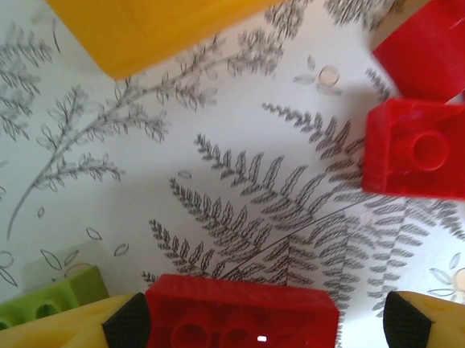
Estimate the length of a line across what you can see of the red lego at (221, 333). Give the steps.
Physical span ≈ 5.7 cm
Opposite edges: (152, 329), (335, 342)
Span in pixels = sqrt((335 - 152)^2 + (342 - 329)^2) = 183 px
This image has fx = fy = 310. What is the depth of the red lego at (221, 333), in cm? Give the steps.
Distance = focal length * physical span / span in pixels = 310 * 5.7 / 183 = 9.7 cm
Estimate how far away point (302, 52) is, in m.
0.122
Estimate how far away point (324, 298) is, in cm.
11.2
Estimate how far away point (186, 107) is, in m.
0.121
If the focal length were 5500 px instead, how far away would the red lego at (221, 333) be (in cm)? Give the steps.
Distance = focal length * physical span / span in pixels = 5500 * 5.7 / 183 = 171.3 cm
